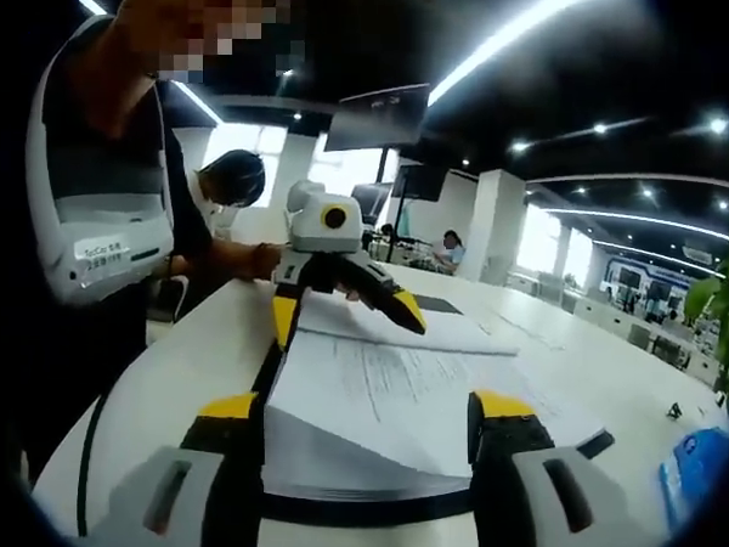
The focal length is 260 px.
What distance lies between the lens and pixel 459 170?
4.927 metres

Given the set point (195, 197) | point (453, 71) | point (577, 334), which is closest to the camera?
point (577, 334)

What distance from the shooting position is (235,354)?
0.199 m

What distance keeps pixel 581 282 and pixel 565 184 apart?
93.19 inches

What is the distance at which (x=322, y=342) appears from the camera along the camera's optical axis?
249mm

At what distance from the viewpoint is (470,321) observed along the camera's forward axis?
17.84 inches

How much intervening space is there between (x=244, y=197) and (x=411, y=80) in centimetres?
285.2

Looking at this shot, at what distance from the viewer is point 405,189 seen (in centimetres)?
224.5

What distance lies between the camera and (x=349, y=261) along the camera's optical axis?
291 mm

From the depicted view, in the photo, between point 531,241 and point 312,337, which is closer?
point 312,337

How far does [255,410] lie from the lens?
0.084 metres

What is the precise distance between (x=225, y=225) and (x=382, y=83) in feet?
9.127

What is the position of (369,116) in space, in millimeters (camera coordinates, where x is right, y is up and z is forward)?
(26, 795, 1124)

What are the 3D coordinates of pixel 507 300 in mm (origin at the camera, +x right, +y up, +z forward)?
(494, -94, 790)

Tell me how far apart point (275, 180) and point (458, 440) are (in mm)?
5099

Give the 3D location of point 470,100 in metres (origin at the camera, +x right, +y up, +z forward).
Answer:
(1.389, 2.282, 2.604)

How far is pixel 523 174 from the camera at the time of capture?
13.277 ft

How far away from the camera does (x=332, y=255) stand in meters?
0.295

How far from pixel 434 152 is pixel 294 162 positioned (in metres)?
2.726

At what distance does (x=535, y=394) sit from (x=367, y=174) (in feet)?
16.458

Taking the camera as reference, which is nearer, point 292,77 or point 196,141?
point 292,77

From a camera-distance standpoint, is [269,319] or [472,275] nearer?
[269,319]

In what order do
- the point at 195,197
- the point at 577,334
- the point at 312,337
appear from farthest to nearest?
the point at 195,197 > the point at 577,334 > the point at 312,337
